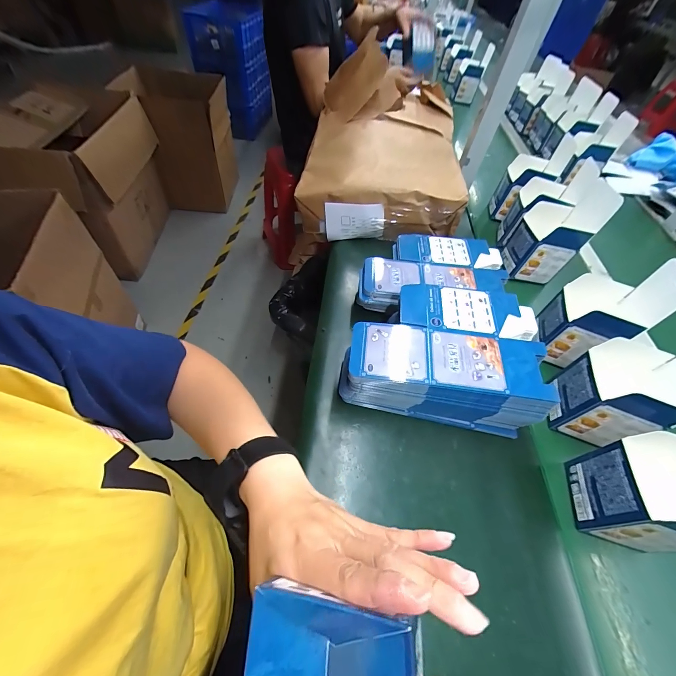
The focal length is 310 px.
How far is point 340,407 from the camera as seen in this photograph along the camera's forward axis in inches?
16.76

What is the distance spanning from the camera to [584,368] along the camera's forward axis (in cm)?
40.4

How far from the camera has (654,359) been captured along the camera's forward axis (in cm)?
38.5

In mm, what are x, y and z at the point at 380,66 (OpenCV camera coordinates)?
(99, -639, 722)

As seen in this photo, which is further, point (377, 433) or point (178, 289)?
point (178, 289)

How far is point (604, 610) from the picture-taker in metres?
0.31

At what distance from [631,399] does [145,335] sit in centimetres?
52.8

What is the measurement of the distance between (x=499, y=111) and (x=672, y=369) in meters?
0.57

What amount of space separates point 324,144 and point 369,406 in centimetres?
61.2

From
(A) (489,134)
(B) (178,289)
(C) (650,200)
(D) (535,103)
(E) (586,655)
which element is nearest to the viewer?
(E) (586,655)

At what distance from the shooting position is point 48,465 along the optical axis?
0.18 metres

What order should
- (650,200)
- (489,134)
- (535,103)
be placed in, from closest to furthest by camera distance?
(489,134) → (650,200) → (535,103)

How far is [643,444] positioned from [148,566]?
46.7cm

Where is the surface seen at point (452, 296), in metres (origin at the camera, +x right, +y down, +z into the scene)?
(0.159, -0.057, 0.424)

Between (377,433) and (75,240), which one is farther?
(75,240)

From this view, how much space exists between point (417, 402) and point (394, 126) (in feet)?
2.17

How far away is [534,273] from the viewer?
1.937 ft

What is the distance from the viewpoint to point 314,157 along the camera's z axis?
0.66 meters

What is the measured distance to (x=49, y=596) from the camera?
16.3 centimetres

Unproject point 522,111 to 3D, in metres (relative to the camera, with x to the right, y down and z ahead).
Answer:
(0.616, -0.755, 1.021)

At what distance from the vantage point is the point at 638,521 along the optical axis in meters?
0.30

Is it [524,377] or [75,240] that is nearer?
[524,377]

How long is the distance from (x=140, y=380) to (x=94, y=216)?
1235mm
